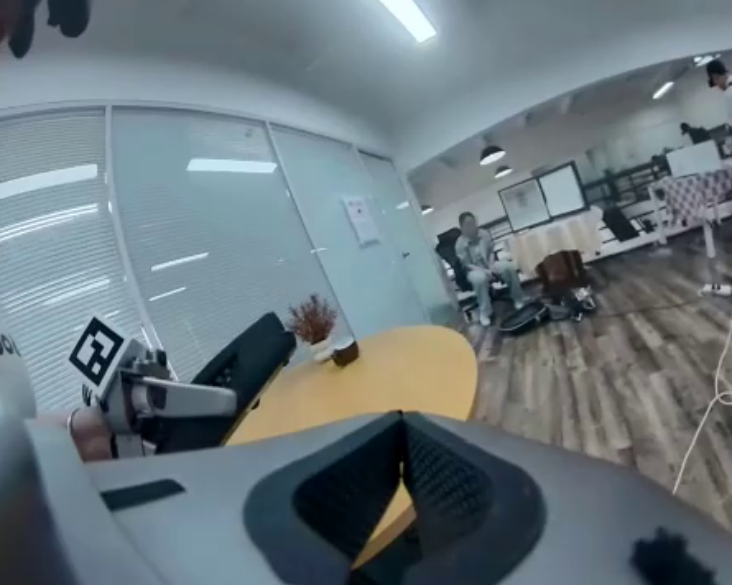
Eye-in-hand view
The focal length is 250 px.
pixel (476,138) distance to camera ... 269 centimeters
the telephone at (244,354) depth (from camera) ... 25 centimeters
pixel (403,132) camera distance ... 308 centimeters
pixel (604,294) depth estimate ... 158 centimeters
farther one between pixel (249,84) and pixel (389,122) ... pixel (389,122)
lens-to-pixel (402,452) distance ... 10 centimeters
